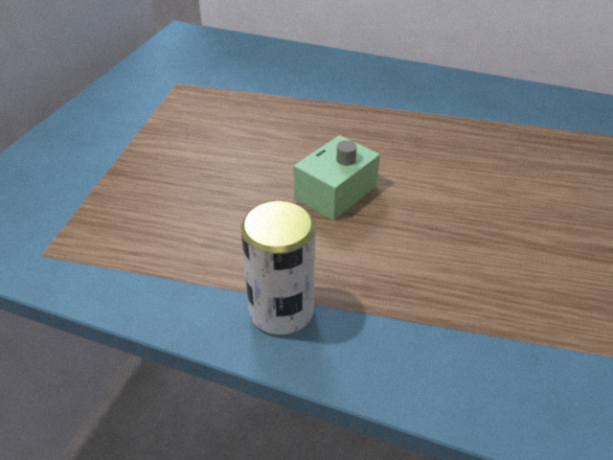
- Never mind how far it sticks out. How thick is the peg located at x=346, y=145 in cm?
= 2.4
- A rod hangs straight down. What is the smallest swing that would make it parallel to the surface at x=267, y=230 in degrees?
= 90
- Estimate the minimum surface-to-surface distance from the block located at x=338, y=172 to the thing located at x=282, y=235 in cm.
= 11.8
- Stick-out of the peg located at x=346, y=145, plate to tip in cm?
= 2.0
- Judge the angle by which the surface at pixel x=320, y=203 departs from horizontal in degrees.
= 90
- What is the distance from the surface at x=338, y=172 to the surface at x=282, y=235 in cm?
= 20.7
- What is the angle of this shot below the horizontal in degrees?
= 43
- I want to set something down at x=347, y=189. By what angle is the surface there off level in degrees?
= 90
